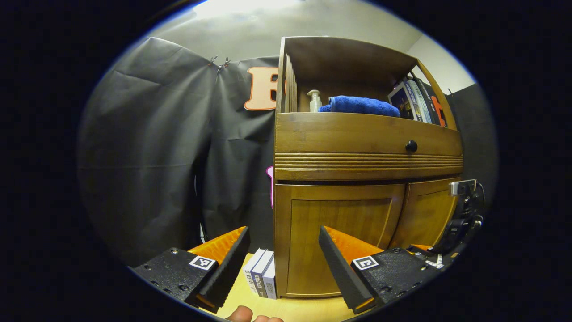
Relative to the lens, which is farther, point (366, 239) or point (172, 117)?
point (172, 117)

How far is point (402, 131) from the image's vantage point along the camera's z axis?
0.220m

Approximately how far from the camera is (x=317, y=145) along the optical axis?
253mm

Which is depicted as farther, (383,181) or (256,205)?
(256,205)

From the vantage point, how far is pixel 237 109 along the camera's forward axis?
653 millimetres

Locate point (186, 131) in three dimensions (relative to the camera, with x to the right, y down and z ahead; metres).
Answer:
(-0.415, -0.147, 0.474)

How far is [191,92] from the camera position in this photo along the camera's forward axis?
0.480 m

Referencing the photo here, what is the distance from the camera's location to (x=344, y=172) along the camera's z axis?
0.243 m

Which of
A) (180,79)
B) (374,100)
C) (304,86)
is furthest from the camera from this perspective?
(304,86)

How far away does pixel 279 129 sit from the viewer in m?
0.269

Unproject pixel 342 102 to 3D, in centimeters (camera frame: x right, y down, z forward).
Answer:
(12.6, -15.4, 28.0)

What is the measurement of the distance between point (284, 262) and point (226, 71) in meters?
1.071

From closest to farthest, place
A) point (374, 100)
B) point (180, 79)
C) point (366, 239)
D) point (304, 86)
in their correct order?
point (366, 239)
point (374, 100)
point (180, 79)
point (304, 86)

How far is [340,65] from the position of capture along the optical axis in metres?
0.468

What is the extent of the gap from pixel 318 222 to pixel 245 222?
472mm

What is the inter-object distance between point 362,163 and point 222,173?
21.53 inches

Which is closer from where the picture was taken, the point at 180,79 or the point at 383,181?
the point at 383,181

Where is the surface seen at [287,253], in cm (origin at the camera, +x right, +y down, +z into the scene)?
(0.3, 23.3, 26.2)

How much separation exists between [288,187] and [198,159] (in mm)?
461

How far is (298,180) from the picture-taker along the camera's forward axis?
0.858 feet

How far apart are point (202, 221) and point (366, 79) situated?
111.5 centimetres

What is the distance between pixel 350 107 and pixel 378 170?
0.165 metres

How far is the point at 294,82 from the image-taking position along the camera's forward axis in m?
0.588
